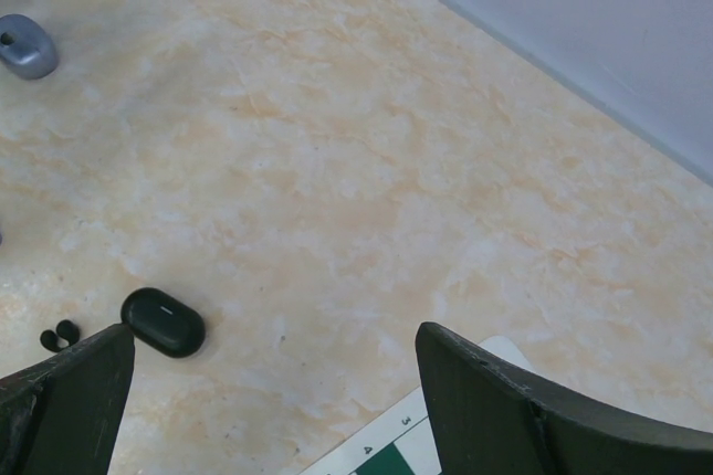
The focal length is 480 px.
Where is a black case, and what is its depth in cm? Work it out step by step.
Pixel: (164, 320)
Opposite edges: (125, 299), (201, 345)
Apparent span = √((201 − 125)² + (345 − 299)²) = 89 px
True span ≈ 6.6 cm
Distance from the camera = focal length × true span ÷ apparent span = 480 × 6.6 ÷ 89 = 35.6 cm
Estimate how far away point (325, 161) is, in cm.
43.7
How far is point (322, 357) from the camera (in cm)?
37.6
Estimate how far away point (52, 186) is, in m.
0.404
